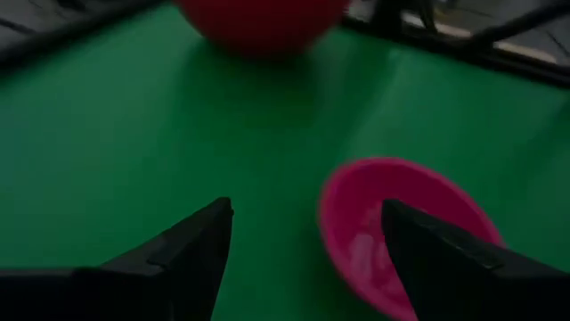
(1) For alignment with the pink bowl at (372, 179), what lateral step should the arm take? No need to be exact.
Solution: 2 inches right
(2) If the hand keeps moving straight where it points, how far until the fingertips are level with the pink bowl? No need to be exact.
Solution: approximately 5 inches
